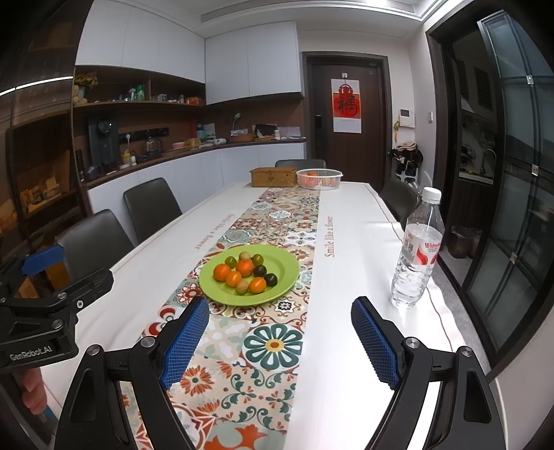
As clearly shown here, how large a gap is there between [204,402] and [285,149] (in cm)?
209.4

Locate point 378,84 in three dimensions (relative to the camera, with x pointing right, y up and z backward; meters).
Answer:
(1.142, 1.781, -1.800)

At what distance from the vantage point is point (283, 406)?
21.1 centimetres

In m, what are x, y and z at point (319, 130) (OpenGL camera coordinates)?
(0.456, 1.257, -2.240)

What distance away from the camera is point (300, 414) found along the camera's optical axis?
0.649ft

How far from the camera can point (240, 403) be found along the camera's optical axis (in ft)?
0.70

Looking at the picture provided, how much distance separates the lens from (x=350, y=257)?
1.687 ft

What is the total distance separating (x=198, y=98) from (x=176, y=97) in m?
0.26

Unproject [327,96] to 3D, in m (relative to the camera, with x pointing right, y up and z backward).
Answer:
(0.542, 1.632, -2.027)

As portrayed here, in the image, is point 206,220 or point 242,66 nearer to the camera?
point 206,220

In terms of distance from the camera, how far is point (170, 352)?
67mm

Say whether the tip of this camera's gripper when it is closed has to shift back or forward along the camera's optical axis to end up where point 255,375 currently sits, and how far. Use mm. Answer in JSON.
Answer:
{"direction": "forward", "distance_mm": 126}

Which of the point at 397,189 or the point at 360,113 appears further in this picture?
the point at 360,113

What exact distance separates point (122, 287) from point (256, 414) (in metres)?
0.45

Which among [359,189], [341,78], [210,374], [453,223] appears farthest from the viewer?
[341,78]

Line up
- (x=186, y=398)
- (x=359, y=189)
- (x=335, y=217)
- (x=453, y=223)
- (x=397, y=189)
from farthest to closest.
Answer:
(x=453, y=223)
(x=359, y=189)
(x=397, y=189)
(x=335, y=217)
(x=186, y=398)

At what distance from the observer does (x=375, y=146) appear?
2172 millimetres

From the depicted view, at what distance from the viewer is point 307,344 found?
0.30m

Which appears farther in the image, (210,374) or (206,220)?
(206,220)

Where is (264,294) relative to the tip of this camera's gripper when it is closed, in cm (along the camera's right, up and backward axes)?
(-3.1, -6.9, -26.1)

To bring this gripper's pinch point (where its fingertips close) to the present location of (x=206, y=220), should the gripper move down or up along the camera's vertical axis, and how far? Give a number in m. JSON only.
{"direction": "up", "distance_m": 0.107}

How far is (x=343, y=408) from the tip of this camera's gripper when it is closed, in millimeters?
209

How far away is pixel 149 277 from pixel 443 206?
221.6 cm

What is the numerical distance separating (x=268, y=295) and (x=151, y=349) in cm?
32.9

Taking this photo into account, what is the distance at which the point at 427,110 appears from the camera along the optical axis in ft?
4.60

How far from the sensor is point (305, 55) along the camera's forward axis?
5.566ft

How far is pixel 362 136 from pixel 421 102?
2.798 feet
